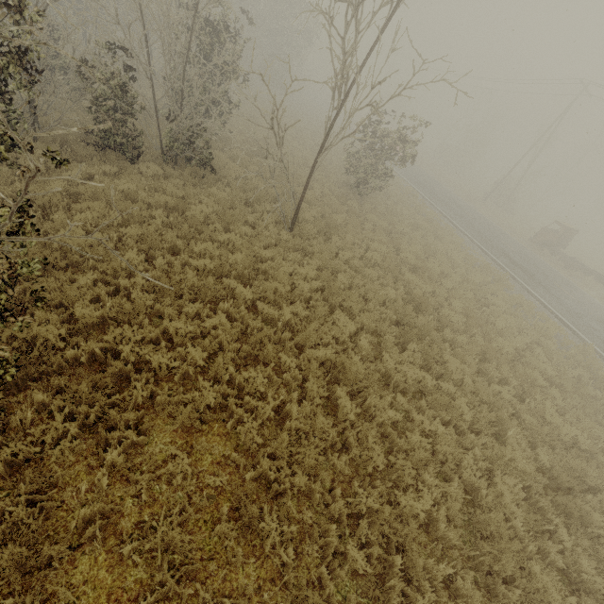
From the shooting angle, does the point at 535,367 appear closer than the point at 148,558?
No

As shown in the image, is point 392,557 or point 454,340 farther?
point 454,340

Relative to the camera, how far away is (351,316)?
8.83 metres

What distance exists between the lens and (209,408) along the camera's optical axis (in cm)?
540

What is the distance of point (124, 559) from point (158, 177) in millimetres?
10836

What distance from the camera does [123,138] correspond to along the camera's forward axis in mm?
10562

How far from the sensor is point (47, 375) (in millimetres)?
4863

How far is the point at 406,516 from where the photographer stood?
4926mm

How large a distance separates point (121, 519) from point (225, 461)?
1484 mm

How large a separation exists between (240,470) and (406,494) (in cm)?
296

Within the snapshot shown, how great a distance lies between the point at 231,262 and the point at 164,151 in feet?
22.3

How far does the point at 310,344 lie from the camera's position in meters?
7.02

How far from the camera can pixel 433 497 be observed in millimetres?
5285

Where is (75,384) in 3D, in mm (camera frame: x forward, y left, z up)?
(4480, 3353, -1225)

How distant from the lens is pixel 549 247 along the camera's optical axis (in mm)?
24406

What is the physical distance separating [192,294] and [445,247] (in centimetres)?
1403

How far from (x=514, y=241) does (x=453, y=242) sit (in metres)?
10.1

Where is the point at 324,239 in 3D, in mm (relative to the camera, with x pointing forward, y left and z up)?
(12117, -890, 2518)

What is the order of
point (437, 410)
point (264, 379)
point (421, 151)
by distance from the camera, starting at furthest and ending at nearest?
point (421, 151), point (437, 410), point (264, 379)

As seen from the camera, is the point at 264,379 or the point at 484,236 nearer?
the point at 264,379

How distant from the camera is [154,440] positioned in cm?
469

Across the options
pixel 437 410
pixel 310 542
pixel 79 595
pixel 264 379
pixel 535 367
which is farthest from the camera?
pixel 535 367
